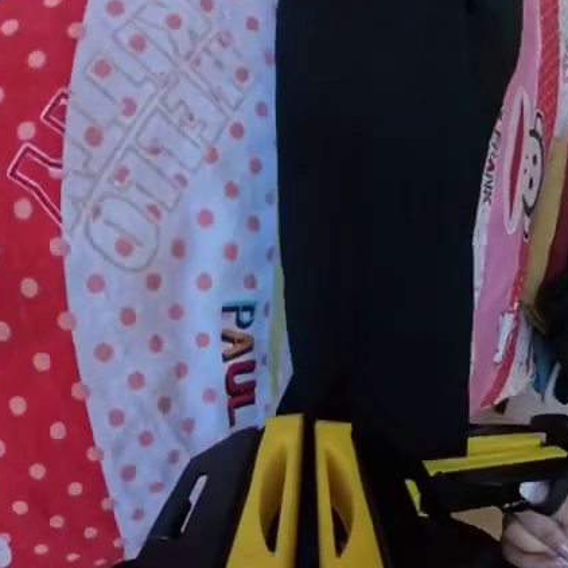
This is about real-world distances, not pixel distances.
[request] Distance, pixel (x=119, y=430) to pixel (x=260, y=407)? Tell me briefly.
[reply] Somewhere around 3.2in.
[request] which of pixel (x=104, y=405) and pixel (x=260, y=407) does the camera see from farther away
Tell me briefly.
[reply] pixel (x=260, y=407)
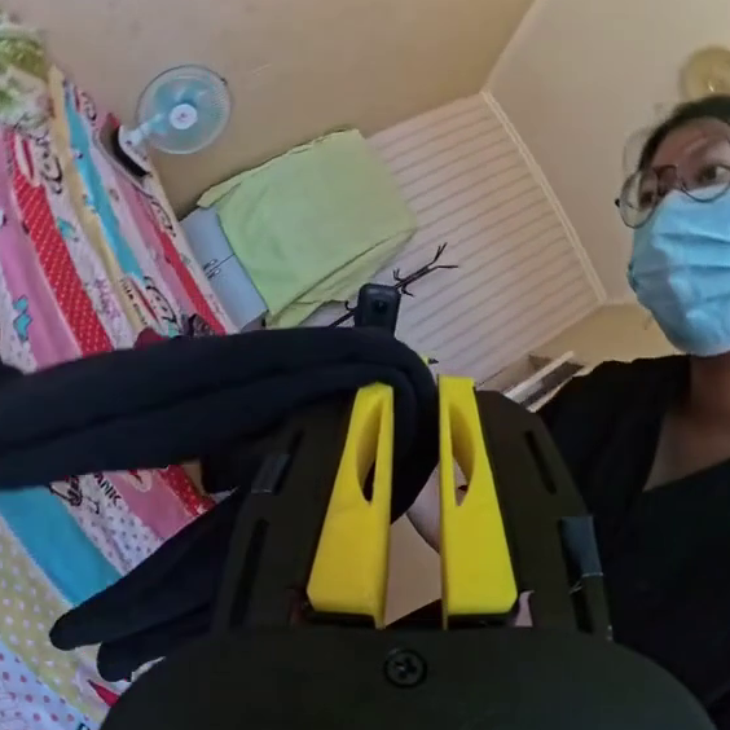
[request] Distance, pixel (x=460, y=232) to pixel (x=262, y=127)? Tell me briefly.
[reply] Somewhere around 57.3in.
